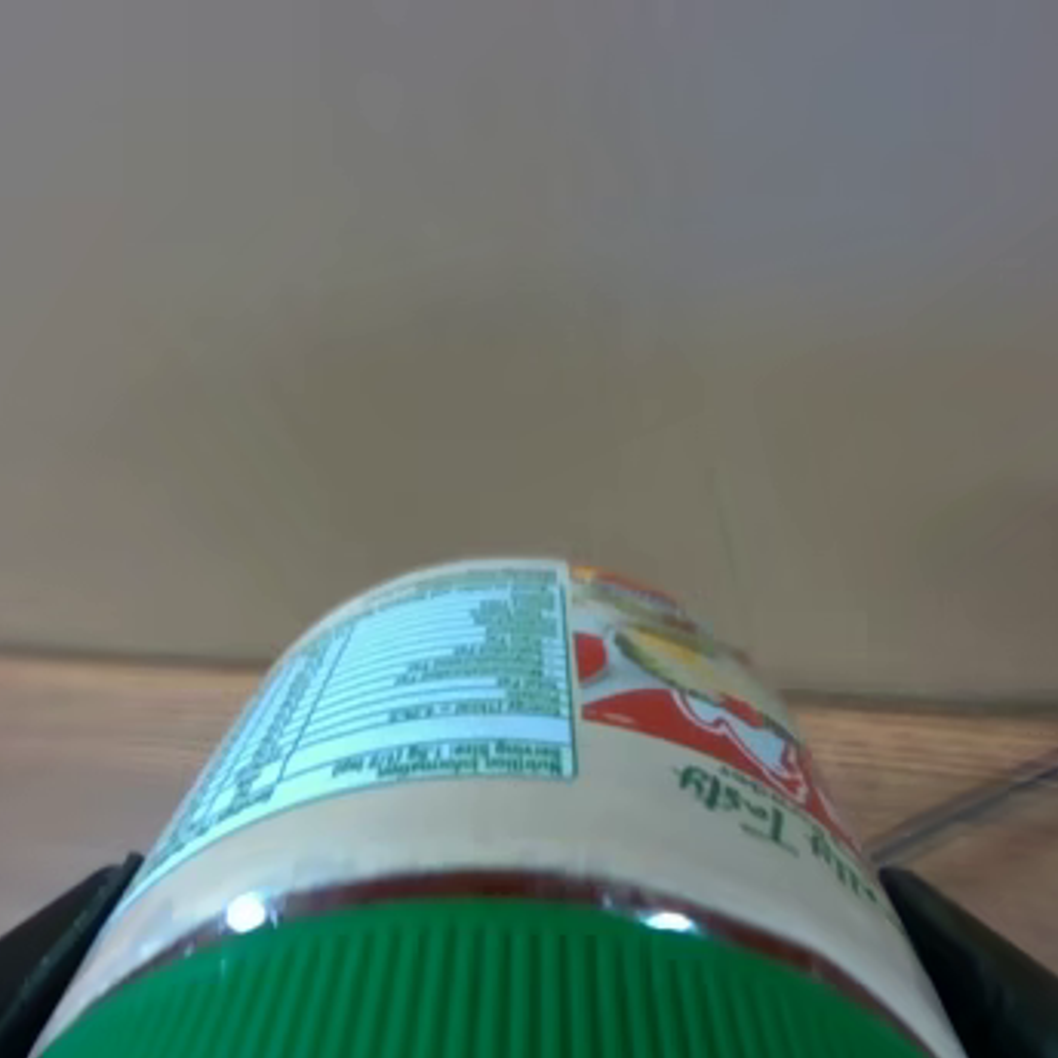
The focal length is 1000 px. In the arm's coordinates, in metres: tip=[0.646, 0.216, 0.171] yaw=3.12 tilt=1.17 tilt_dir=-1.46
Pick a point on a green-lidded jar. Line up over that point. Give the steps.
Green-lidded jar: pixel (505, 890)
Spot straight below the gripper: (504, 917)
Offset right in the picture ≈ 0.011 m
Offset up in the picture ≈ -0.012 m (measured parallel to the ground, though from here the point appears above the landing spot)
Picture right, in the arm's axes = (cos(yaw), sin(yaw)) = (cos(3.12), sin(3.12)) = (-1.000, 0.022)
Picture up, in the arm's axes = (-sin(yaw), cos(yaw)) = (-0.022, -1.000)
Move = offset right · picture right + offset up · picture up = 0.011 · (-1.000, 0.022) + (-0.012) · (-0.022, -1.000) = (-0.011, 0.012) m
Goal = tip + move = (0.646, 0.216) + (-0.011, 0.012) = (0.635, 0.228) m
Length of the move = √((-0.011)² + 0.012²) = 0.016 m
Lined up to begin with (within 0.02 m)? 0.016 < 0.02, so yes
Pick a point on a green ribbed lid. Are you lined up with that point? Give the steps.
Green ribbed lid: pixel (425, 1001)
Spot straight below the gripper: (504, 917)
Offset right in the picture ≈ 0.007 m (measured parallel to the ground, though from here the point appears left of the landing spot)
Offset up in the picture ≈ -0.019 m
Picture right, in the arm's axes = (cos(yaw), sin(yaw)) = (cos(3.12), sin(3.12)) = (-1.000, 0.022)
Picture up, in the arm's axes = (-sin(yaw), cos(yaw)) = (-0.022, -1.000)
Move = offset right · picture right + offset up · picture up = 0.007 · (-1.000, 0.022) + (-0.019) · (-0.022, -1.000) = (-0.007, 0.019) m
Goal = tip + move = (0.646, 0.216) + (-0.007, 0.019) = (0.639, 0.235) m
Length of the move = √((-0.007)² + 0.019²) = 0.02025 m
Lined up (within 0.02 m)? 0.02025 ≥ 0.02, so no
